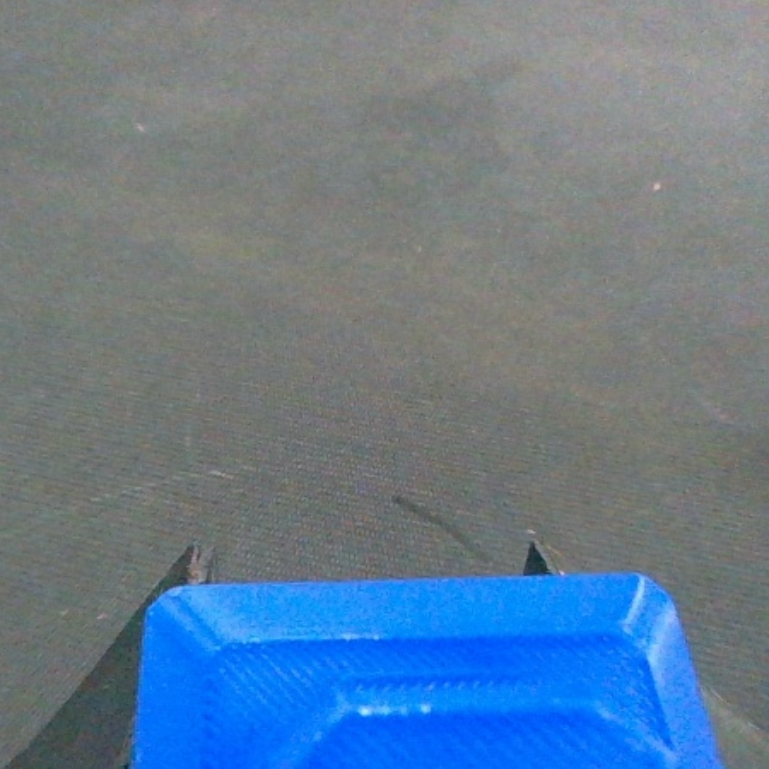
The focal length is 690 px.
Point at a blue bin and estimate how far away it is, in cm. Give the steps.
Location: (463, 696)
Endpoints: (139, 695), (698, 695)
Span in the image = 698 − 139 = 559 px
Actual span ≈ 5.0 cm
Distance = focal length × actual span / span in the image = 690 × 5.0 / 559 = 6.2 cm
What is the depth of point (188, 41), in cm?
47.3
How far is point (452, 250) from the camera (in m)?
0.326
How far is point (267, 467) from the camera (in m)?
0.243
